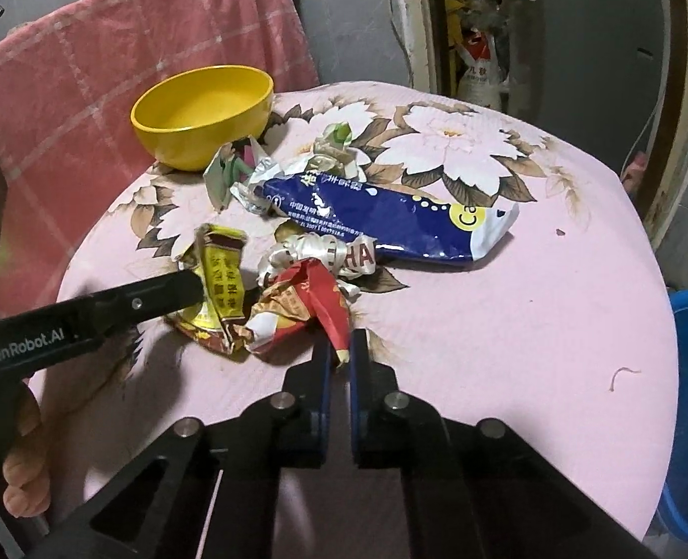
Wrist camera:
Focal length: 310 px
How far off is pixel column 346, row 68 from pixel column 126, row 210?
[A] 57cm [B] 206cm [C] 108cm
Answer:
A
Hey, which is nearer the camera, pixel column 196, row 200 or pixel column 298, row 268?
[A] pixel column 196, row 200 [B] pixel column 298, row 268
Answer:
B
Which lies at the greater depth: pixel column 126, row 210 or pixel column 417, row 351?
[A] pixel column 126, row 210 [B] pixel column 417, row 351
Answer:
A
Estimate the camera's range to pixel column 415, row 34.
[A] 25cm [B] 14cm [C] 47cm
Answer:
C
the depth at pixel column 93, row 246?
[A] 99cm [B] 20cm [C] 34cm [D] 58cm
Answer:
B
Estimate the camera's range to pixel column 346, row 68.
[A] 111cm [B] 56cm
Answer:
B
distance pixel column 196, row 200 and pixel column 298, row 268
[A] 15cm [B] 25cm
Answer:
A
